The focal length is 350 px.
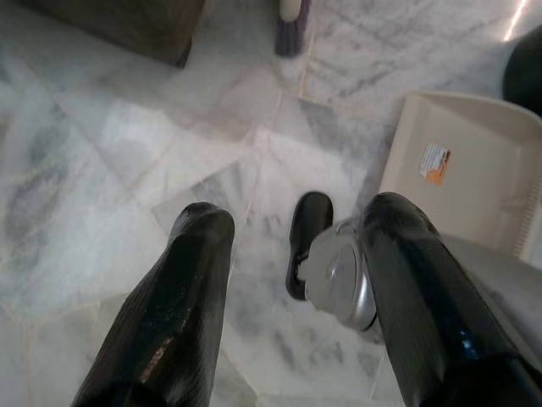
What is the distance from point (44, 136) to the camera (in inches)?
24.55

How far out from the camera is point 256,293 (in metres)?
0.63

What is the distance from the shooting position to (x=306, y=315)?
633 millimetres

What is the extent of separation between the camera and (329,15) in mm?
617

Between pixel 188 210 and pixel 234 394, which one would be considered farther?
pixel 234 394

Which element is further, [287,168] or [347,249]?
[287,168]

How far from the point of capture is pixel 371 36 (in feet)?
2.03

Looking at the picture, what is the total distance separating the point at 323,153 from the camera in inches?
24.60

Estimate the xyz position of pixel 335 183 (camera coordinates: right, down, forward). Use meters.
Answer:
(0.113, -0.032, 0.625)

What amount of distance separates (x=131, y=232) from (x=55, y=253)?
145 mm

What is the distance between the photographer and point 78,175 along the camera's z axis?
0.63m

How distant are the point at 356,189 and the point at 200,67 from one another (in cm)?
35.7

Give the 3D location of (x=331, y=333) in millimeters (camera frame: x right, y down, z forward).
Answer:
(107, 243, 634)

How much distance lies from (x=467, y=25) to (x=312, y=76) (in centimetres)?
29.4

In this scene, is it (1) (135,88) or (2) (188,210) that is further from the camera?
(1) (135,88)

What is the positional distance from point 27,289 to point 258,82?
0.57m

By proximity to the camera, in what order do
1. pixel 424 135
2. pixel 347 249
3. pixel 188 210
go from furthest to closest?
pixel 424 135, pixel 347 249, pixel 188 210

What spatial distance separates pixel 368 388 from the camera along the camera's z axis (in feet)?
2.10

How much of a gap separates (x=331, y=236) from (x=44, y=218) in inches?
21.96

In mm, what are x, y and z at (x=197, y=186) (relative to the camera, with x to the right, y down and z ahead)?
(-137, -28, 629)

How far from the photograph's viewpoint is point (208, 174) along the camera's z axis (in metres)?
0.63

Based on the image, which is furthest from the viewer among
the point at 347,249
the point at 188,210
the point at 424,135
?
the point at 424,135

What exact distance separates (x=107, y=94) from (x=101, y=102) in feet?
0.06
